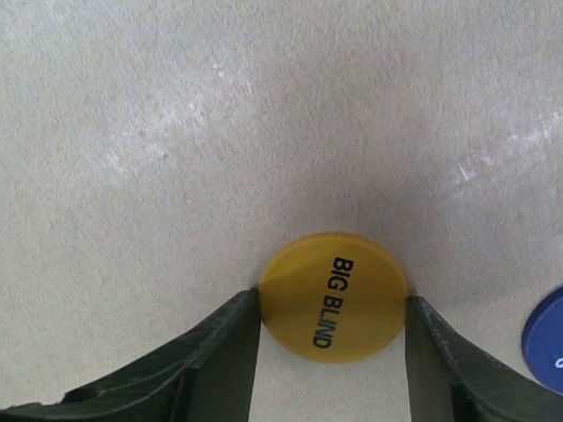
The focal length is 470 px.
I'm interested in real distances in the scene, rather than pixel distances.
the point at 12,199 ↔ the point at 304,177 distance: 9 centimeters
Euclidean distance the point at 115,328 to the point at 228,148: 8 centimeters
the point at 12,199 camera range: 15 centimeters
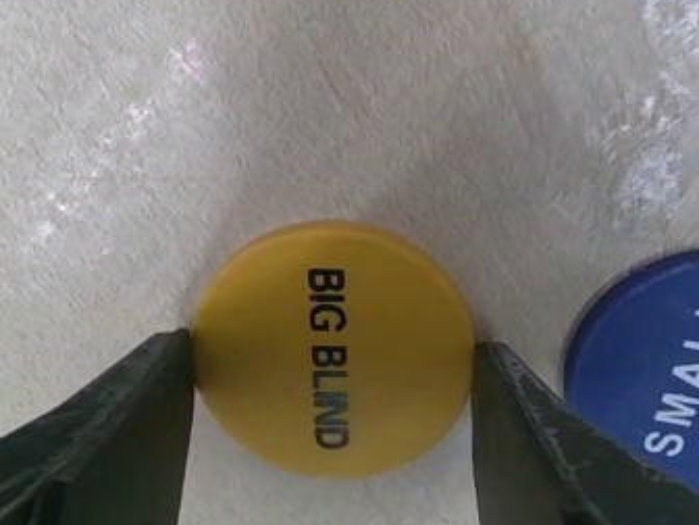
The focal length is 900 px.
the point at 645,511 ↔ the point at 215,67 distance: 9 centimeters
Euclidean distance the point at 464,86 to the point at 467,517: 8 centimeters
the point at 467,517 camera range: 17 centimeters
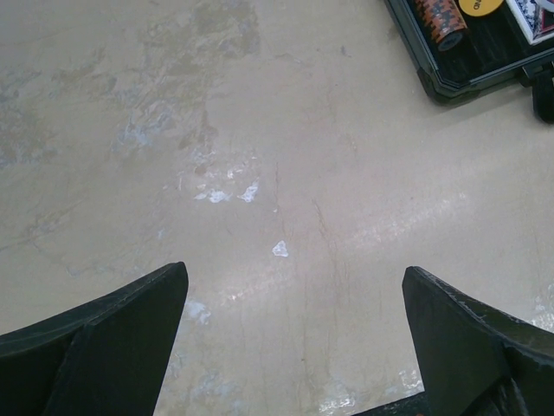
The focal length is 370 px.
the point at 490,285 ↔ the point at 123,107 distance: 45 centimeters
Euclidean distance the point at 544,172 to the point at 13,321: 60 centimeters
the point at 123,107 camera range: 46 centimeters
